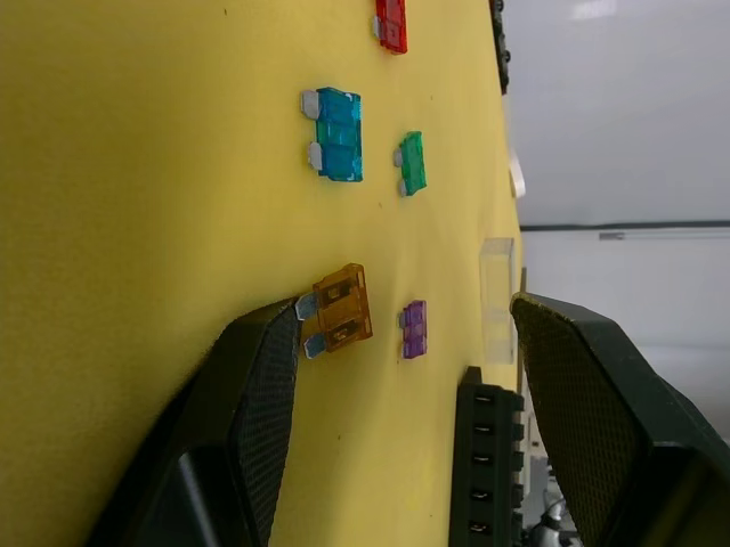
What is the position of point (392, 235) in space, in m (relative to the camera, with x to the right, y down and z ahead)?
(0.011, -0.010, 0.144)

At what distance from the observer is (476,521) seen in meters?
0.214

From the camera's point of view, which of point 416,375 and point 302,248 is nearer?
point 302,248

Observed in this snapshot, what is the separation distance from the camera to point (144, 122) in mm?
60

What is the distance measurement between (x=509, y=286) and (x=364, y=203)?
227 millimetres

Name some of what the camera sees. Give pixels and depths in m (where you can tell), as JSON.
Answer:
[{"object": "small clear plastic cover", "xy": [496, 299]}, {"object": "small orange-brown plastic fuse", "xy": [340, 309], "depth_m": 0.101}]

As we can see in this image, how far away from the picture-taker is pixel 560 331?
0.242 feet

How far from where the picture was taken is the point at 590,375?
64 millimetres

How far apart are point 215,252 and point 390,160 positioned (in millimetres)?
84

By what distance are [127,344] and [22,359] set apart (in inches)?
0.49

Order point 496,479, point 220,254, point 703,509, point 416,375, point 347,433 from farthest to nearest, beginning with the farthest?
point 496,479 → point 416,375 → point 347,433 → point 220,254 → point 703,509

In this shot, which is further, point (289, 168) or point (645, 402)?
point (289, 168)

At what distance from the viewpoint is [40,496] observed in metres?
0.050

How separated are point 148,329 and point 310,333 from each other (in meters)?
0.040

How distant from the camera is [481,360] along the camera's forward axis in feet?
1.073

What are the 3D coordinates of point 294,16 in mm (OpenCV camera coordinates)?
(-13, -52, 93)

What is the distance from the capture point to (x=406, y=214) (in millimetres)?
157

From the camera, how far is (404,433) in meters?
0.151
